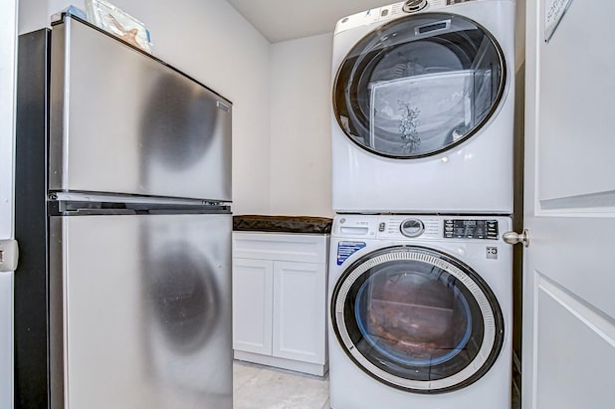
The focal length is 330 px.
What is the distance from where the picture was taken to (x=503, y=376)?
4.27ft

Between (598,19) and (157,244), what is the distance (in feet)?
3.43

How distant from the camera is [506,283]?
50.5 inches

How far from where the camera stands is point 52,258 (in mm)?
694

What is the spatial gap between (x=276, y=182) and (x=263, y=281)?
3.54 feet

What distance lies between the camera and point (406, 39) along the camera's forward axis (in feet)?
4.76

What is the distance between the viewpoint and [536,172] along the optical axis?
89cm

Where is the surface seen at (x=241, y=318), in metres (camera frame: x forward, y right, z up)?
(2.04, -0.40, -0.70)

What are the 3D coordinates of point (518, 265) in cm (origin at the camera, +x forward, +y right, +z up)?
(170, 109, -31)

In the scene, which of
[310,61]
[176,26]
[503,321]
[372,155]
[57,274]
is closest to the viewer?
[57,274]

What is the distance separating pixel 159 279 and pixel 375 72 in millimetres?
1242

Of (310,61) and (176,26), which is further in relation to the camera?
(310,61)

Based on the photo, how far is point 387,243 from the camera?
144 centimetres

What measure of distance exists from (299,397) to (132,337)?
116 centimetres

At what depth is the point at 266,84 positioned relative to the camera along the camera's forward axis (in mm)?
2816

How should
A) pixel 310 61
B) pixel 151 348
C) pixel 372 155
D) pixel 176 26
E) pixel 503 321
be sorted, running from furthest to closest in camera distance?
1. pixel 310 61
2. pixel 176 26
3. pixel 372 155
4. pixel 503 321
5. pixel 151 348

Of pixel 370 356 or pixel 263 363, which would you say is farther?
pixel 263 363

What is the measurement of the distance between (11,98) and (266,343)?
1.75 metres

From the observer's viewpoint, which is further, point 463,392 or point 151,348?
point 463,392

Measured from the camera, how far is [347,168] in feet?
5.16

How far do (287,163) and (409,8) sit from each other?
160 cm

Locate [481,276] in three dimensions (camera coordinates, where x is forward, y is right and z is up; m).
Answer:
(1.30, 0.68, -0.28)

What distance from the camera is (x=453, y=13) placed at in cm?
137
